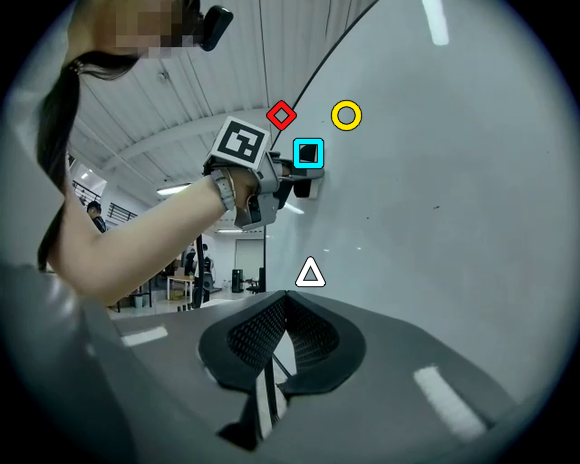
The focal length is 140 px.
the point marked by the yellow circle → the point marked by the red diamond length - 52.4 in.
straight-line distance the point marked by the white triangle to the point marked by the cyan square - 9.4 in.
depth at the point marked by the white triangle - 10.2 in.
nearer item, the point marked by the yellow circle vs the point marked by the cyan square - The point marked by the yellow circle.
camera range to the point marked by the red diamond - 44.4 in.
